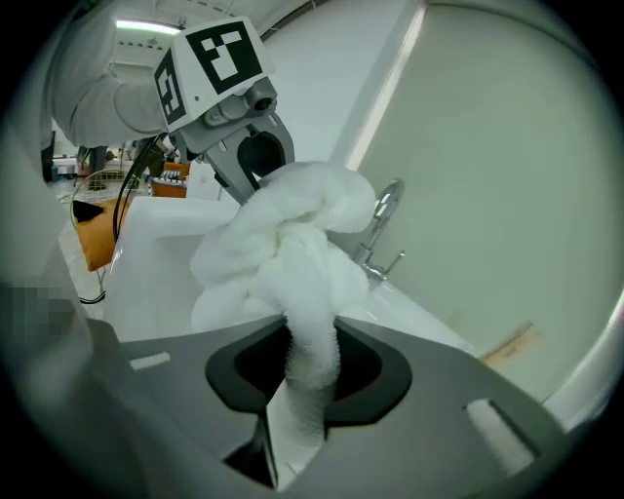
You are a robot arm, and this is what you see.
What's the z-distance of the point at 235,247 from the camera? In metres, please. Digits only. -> 0.107
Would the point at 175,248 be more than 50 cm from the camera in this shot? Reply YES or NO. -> NO
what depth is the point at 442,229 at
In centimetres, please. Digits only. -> 37.1
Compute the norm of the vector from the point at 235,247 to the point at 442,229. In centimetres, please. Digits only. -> 54.0
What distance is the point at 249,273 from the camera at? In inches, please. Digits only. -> 4.2
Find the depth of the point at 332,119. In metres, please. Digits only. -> 0.411
